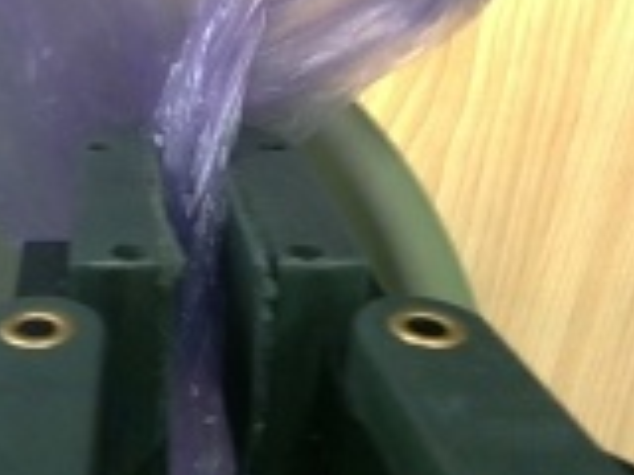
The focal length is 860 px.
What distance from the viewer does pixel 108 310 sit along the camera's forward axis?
7.9 centimetres

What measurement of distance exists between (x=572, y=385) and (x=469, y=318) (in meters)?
0.257

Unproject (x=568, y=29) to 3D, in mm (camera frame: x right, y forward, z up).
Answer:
(110, 422, 95)

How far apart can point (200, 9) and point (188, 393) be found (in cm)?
4.9

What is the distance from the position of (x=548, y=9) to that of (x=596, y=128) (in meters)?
0.076

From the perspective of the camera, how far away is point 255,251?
86 mm

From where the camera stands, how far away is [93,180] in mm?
94

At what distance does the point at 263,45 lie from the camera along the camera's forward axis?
0.116 m

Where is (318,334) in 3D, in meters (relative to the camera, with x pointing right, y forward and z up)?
(0.000, 0.085, -0.009)

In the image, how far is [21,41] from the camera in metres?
0.112

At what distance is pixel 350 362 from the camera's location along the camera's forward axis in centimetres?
7.8

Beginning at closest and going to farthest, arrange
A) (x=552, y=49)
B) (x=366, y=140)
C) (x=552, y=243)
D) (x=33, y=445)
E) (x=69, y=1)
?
(x=33, y=445)
(x=69, y=1)
(x=366, y=140)
(x=552, y=243)
(x=552, y=49)

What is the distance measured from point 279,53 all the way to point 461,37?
0.326m

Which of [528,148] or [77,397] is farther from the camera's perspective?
[528,148]

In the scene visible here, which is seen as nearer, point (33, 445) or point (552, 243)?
point (33, 445)

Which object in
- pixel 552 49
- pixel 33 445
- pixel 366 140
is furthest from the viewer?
pixel 552 49

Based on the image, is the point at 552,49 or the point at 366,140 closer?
the point at 366,140

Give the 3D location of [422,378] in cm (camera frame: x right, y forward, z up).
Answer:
(0.8, 7.1, -1.1)

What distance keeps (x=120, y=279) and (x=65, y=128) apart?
52mm

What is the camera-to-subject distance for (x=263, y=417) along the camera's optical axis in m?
0.087

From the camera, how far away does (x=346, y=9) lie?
121mm

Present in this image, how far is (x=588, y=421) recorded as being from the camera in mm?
315
